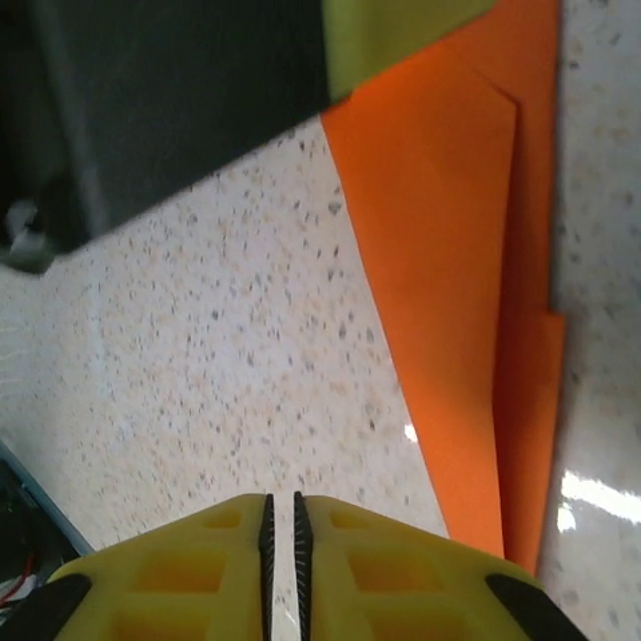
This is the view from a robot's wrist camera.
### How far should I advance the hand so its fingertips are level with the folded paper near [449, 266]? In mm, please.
Approx. 45 mm

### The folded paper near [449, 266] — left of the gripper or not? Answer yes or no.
No

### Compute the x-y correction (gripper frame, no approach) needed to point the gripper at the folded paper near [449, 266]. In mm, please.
Right 38 mm / up 32 mm

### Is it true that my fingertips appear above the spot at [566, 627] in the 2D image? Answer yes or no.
Yes

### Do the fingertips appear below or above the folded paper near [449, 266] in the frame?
Below

